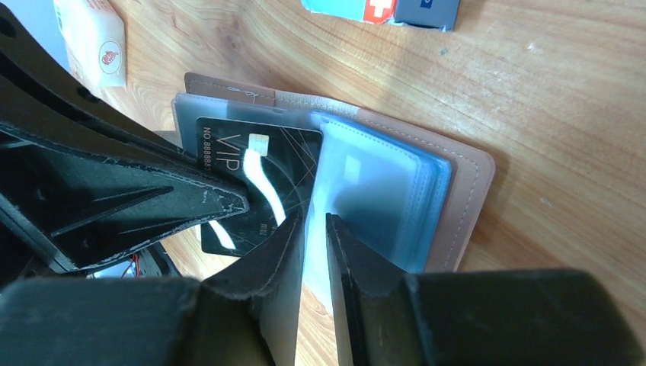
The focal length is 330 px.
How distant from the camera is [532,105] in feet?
0.309

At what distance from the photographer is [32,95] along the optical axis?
0.120m

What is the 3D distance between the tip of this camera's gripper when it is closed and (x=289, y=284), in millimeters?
63

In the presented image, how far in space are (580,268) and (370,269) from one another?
0.219 feet

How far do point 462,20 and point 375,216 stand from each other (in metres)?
0.075

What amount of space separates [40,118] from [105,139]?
2.0cm

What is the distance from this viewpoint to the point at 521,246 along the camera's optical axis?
106 millimetres

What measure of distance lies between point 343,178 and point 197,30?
0.492 feet

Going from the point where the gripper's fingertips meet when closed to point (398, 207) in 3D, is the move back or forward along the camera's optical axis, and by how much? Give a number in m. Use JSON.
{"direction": "back", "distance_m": 0.026}

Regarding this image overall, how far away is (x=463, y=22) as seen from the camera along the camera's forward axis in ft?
0.333

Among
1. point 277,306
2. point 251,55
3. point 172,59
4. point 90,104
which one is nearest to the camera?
point 277,306

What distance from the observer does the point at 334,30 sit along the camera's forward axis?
0.448 feet

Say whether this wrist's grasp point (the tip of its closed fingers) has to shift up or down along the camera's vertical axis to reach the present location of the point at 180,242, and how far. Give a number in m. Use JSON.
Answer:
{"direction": "down", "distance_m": 0.045}

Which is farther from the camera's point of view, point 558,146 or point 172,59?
point 172,59

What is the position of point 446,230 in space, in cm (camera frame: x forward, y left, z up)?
(11.9, -4.6, -1.8)

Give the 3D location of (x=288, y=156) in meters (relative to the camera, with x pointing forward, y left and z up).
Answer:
(0.150, 0.014, 0.011)

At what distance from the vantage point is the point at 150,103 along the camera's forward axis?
0.299m

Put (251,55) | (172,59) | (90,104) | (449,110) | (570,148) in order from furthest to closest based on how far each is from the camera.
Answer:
1. (172,59)
2. (251,55)
3. (90,104)
4. (449,110)
5. (570,148)

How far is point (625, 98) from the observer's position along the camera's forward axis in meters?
0.081

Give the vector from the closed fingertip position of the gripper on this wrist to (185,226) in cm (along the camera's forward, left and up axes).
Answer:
(0.5, 5.8, -0.4)

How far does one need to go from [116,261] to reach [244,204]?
6.6 centimetres

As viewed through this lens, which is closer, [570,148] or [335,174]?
[570,148]

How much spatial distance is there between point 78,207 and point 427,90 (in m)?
0.148

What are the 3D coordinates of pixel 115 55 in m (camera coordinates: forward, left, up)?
(0.304, 0.192, 0.118)

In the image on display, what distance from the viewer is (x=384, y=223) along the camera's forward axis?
0.130 meters

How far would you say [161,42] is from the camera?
252 millimetres

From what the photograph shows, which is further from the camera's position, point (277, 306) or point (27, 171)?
point (27, 171)
